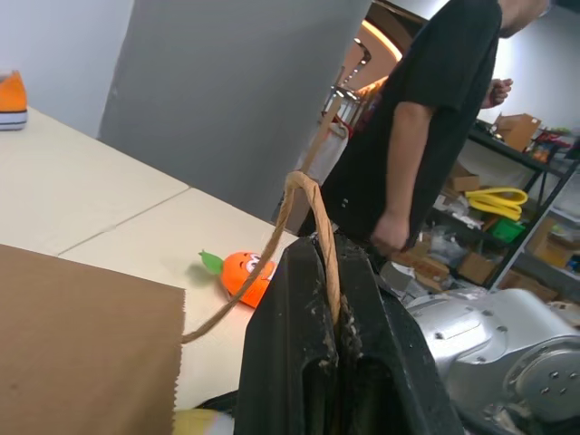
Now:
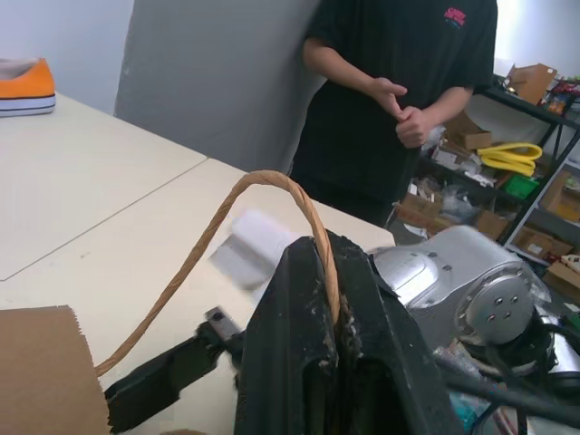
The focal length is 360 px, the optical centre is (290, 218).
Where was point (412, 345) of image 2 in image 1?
on the gripper
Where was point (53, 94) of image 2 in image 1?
[24, 110]
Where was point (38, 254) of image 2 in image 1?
out of view
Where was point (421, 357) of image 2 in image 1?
on the gripper
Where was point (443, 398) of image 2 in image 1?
on the gripper
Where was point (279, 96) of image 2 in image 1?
[271, 128]
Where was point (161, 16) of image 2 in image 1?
[155, 41]
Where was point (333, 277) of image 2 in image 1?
on the gripper
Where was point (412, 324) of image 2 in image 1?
on the gripper
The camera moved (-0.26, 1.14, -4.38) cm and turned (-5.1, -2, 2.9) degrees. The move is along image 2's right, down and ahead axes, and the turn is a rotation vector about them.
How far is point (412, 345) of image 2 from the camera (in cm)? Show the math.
Match in image 1: it moves with the camera, so can't triangulate
Depth ≈ 6.2 cm
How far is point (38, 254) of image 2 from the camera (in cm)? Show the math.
Match in image 1: out of view, so can't triangulate
Depth ≈ 30.3 cm
